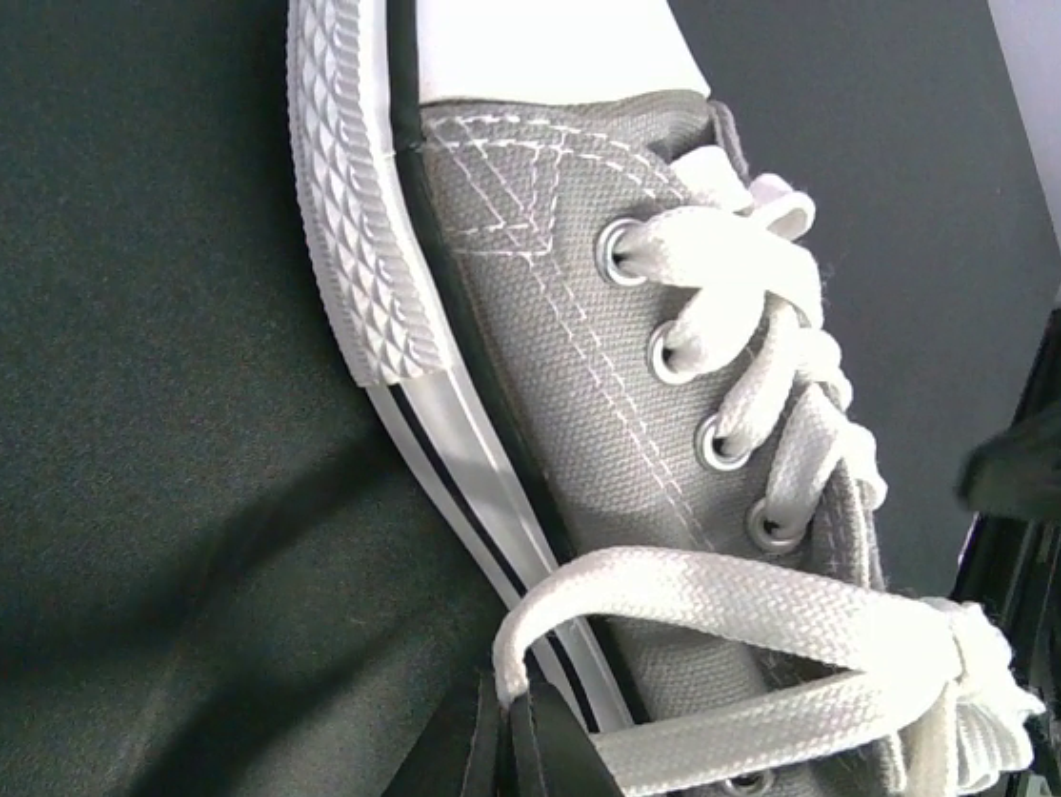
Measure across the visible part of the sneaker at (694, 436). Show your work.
True size ≈ 6.6 cm
Edge pixels: (464, 540), (839, 371)
Size in pixels = √((839 − 464)² + (540 − 371)²) = 411 px
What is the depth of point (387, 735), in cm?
11.9
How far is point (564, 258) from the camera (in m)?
0.100
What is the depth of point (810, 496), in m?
0.109
